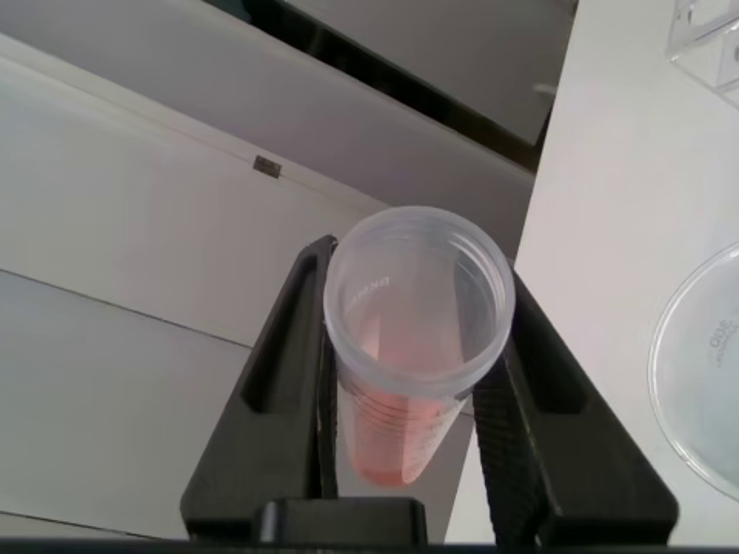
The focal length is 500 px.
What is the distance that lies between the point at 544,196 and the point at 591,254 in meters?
0.084

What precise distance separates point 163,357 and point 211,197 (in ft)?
1.221

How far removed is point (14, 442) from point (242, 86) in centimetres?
77.4

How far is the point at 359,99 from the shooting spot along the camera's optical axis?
3.196 ft

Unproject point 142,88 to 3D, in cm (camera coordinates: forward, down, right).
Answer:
(91.6, -35.6, -42.9)

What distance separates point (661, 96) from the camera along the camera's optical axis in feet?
1.109

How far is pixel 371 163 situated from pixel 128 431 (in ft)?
2.376

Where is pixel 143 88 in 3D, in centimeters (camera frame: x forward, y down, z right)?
(91.6, -35.6, -42.6)

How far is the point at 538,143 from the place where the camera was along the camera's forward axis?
1625 millimetres

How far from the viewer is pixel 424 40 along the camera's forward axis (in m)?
1.418

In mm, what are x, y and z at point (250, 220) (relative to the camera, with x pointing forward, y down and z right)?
(842, -96, -204)

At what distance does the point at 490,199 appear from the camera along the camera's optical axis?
114.3 cm

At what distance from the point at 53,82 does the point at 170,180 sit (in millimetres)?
202

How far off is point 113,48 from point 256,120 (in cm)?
27.8

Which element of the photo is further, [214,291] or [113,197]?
[214,291]

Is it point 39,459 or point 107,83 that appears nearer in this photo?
point 107,83

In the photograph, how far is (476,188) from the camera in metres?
1.123

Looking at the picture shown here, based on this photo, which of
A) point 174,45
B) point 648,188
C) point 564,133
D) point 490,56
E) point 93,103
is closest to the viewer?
point 648,188

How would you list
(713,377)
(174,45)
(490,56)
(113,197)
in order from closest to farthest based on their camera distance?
1. (713,377)
2. (113,197)
3. (174,45)
4. (490,56)

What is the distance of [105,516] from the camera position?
0.906 m

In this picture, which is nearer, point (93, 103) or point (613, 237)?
point (613, 237)

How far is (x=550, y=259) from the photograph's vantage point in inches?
14.90

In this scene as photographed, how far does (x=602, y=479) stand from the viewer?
0.070m
